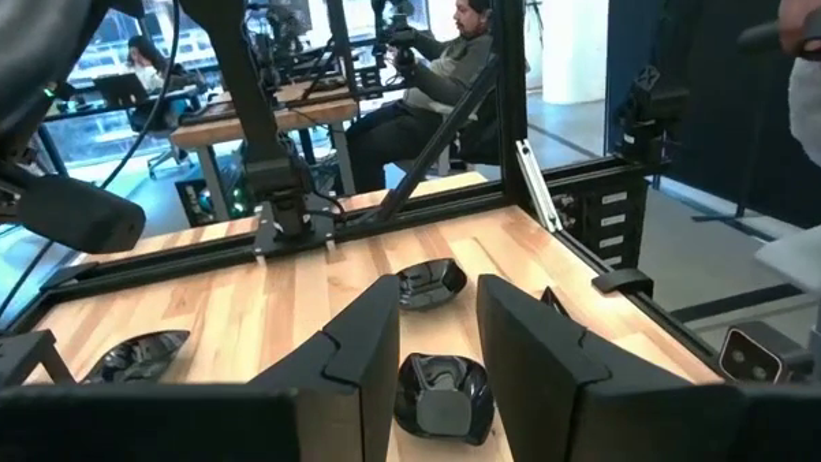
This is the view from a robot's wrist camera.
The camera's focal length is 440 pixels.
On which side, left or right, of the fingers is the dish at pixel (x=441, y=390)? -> right
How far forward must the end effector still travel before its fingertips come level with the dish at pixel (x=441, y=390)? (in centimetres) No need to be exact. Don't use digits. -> twenty centimetres
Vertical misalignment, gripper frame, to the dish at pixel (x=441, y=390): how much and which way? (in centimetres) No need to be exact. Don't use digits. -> down by twenty centimetres
